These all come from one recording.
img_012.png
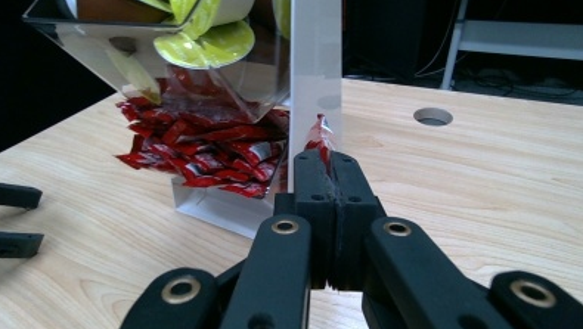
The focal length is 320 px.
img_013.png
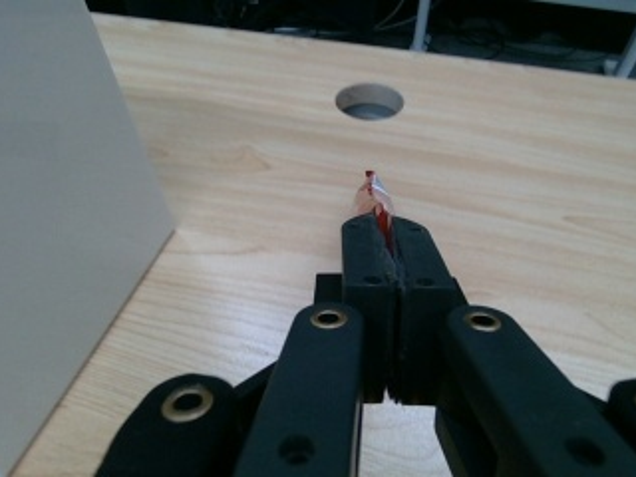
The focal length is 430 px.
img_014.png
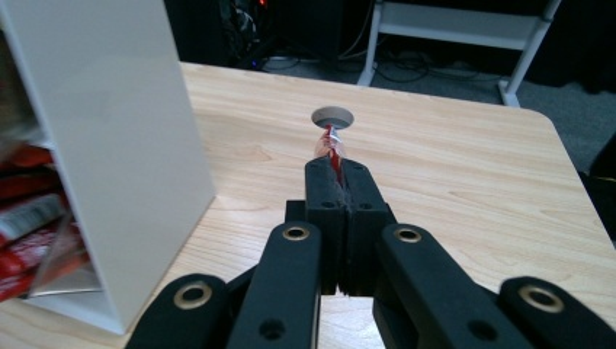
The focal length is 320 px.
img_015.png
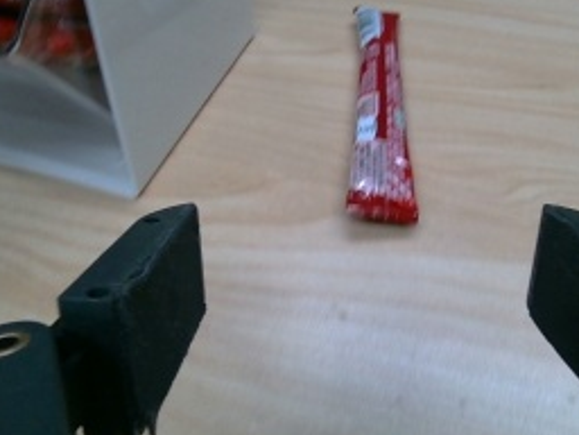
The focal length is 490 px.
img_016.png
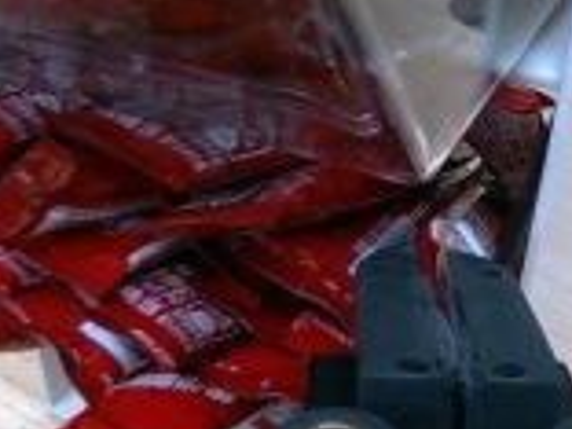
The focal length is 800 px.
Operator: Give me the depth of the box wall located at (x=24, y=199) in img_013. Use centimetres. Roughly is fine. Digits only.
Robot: 14
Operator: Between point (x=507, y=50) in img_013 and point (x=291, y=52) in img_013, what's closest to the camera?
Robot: point (x=291, y=52) in img_013
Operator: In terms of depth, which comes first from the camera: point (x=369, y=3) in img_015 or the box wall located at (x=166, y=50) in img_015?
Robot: box wall located at (x=166, y=50) in img_015
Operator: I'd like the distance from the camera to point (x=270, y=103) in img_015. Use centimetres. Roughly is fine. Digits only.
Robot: 24
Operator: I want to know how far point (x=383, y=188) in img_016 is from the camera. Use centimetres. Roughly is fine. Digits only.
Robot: 12
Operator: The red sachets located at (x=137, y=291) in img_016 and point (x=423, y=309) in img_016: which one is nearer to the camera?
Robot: point (x=423, y=309) in img_016
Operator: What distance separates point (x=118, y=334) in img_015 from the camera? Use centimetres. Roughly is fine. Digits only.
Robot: 7
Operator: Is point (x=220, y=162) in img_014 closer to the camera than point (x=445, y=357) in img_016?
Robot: No.
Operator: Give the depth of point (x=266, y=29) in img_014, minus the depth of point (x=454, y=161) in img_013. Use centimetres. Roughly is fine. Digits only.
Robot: 157
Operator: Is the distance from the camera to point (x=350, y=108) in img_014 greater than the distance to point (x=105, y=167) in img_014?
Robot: Yes.
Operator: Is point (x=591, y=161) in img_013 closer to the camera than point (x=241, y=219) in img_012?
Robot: Yes.
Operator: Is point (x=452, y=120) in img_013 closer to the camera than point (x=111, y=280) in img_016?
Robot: No.
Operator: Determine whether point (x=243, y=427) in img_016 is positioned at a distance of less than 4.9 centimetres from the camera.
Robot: No.
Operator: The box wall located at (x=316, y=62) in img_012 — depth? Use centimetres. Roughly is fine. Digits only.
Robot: 24
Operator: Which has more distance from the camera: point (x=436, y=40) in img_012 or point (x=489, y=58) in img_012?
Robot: point (x=489, y=58) in img_012
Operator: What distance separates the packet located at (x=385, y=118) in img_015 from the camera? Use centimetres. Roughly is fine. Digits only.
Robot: 21
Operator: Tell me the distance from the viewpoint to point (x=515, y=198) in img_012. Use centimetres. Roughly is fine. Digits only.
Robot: 30
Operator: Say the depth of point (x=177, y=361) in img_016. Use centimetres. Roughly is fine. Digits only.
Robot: 13
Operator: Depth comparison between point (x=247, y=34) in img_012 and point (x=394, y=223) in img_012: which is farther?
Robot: point (x=247, y=34) in img_012
